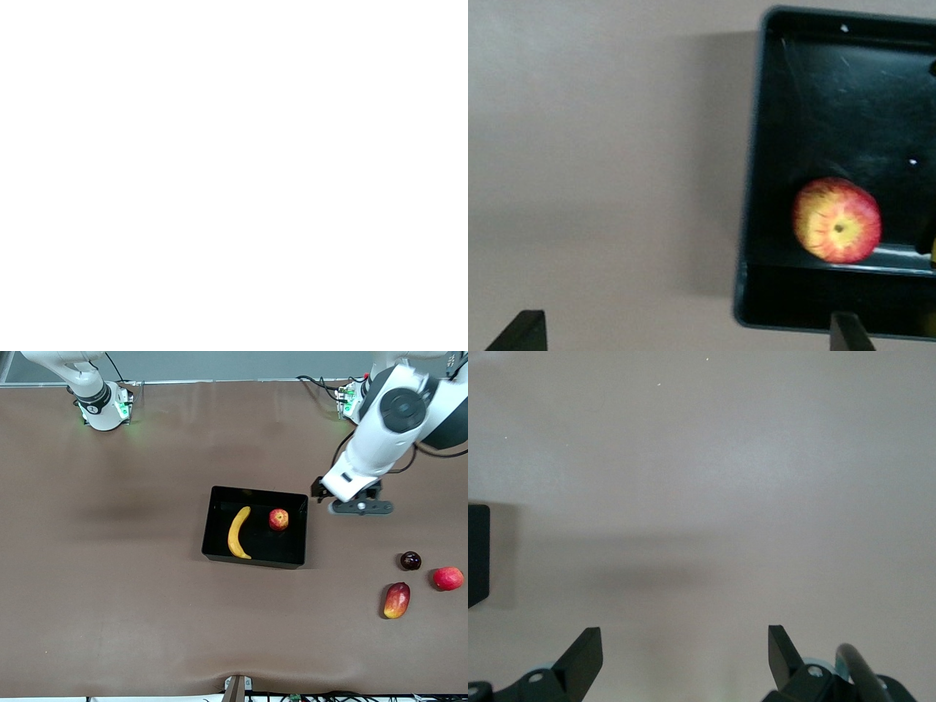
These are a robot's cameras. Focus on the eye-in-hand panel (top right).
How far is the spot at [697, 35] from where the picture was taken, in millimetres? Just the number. 424
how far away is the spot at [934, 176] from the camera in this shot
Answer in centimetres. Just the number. 44.2
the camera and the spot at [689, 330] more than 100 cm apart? No
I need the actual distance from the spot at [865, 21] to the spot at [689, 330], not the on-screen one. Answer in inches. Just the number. 13.2
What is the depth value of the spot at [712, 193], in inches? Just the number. 18.0
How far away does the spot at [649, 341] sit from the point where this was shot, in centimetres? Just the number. 49.9
